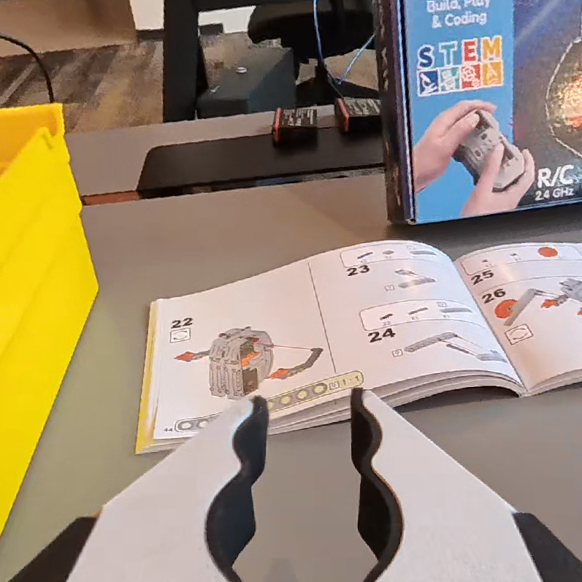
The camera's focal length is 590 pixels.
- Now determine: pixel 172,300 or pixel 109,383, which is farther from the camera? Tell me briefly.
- My answer is pixel 172,300.
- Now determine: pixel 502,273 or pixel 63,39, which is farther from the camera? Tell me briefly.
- My answer is pixel 63,39.
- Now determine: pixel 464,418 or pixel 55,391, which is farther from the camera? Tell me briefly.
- My answer is pixel 55,391.
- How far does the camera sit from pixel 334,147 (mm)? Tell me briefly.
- 564 millimeters or so.
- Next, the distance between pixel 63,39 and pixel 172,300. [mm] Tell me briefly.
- It's about 4910 millimeters.
